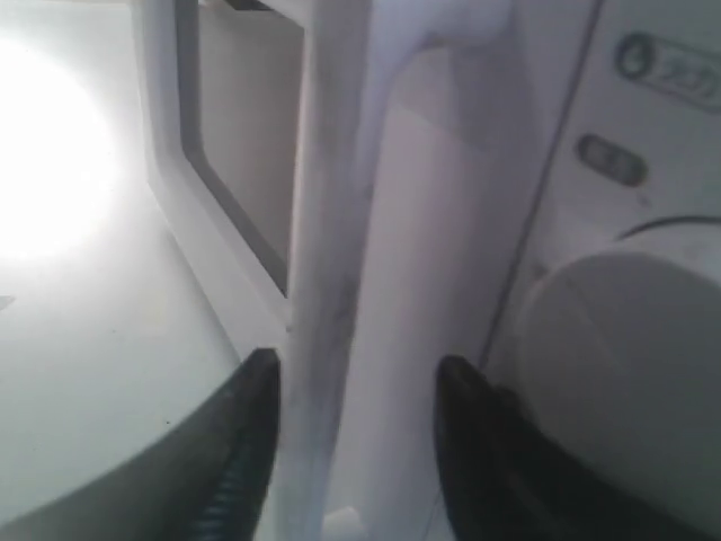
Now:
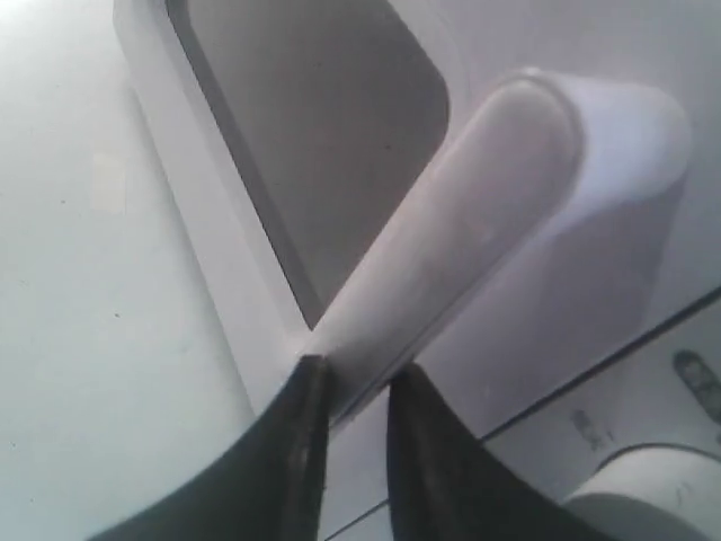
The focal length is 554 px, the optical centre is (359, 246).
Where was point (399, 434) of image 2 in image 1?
on the gripper
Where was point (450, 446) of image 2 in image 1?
on the gripper
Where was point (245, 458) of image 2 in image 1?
on the gripper
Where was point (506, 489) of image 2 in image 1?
on the gripper
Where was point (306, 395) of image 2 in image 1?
on the gripper
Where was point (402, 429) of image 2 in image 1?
on the gripper
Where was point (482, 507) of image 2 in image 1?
on the gripper
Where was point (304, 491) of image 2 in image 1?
on the gripper
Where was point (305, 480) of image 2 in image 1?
on the gripper
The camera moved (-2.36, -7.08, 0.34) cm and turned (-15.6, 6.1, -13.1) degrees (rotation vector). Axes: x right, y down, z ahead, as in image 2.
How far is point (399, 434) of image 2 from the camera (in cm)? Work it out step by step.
Same point in image 1: it moves with the camera, so can't triangulate
Depth by eye ≈ 9.4 cm
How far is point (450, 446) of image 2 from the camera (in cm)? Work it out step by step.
Same point in image 1: it moves with the camera, so can't triangulate
Depth by eye ≈ 8.1 cm
